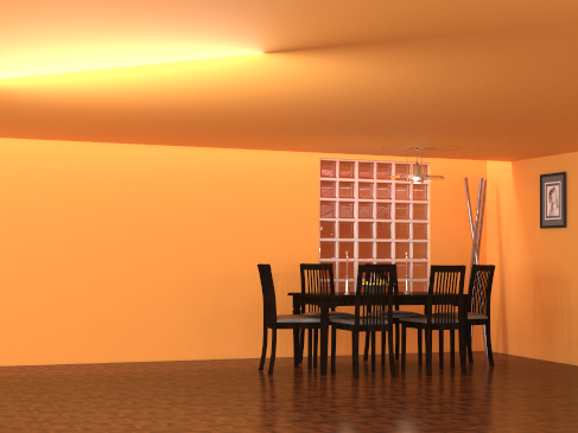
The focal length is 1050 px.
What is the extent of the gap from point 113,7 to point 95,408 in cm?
292

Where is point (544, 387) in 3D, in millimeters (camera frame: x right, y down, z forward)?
(1692, 1133, 6926)

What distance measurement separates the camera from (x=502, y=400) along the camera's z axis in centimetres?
629

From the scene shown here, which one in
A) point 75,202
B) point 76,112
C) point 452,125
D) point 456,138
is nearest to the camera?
point 76,112

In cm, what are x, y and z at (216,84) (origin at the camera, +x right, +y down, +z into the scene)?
(-36, -66, 529)

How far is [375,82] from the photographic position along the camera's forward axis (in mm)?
5159

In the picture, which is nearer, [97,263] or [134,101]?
[134,101]

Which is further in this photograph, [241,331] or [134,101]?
[241,331]

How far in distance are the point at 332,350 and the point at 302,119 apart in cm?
201

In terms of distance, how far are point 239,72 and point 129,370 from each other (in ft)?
11.8

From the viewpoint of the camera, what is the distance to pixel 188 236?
872 cm

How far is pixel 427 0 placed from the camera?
11.5 ft

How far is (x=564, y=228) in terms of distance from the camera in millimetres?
8535

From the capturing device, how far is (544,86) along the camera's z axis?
520cm

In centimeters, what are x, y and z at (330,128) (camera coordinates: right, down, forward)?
(28, -59, 705)

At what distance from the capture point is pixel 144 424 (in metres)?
5.39

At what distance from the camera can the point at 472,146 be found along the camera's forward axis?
8069 mm

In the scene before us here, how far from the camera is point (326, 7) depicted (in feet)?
11.9

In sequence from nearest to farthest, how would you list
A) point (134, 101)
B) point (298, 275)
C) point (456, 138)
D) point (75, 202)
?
1. point (134, 101)
2. point (456, 138)
3. point (75, 202)
4. point (298, 275)

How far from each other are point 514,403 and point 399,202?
11.5 ft

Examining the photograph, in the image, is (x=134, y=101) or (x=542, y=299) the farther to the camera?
(x=542, y=299)

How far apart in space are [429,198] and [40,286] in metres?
3.50

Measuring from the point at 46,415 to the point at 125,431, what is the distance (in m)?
0.70
